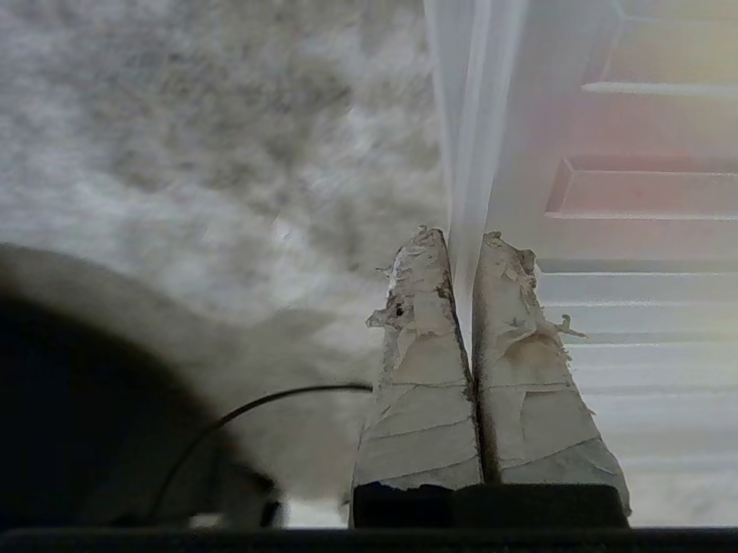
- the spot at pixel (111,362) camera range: 451 millimeters.
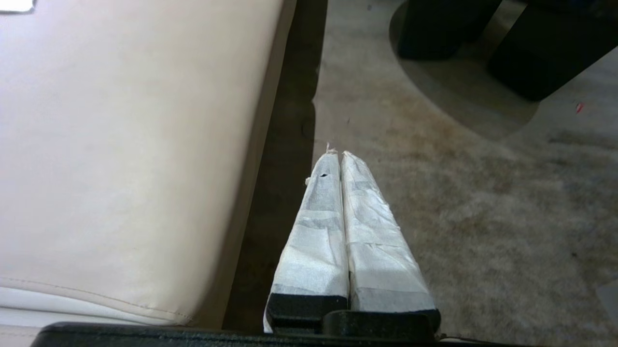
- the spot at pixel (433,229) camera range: 830 millimeters.
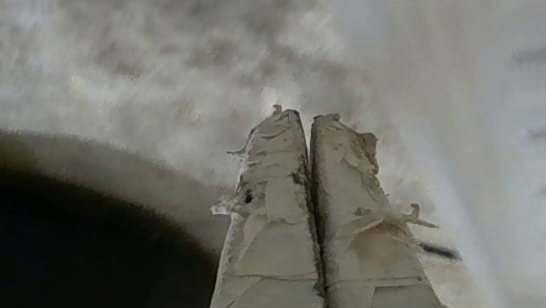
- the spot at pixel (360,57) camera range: 270 millimeters.
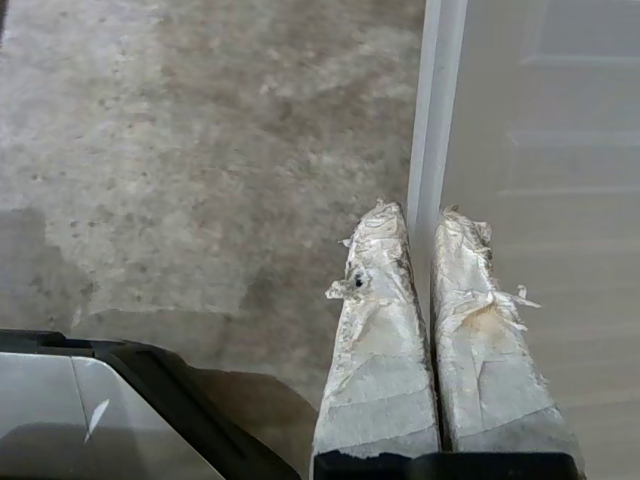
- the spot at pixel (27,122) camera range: 689 millimeters.
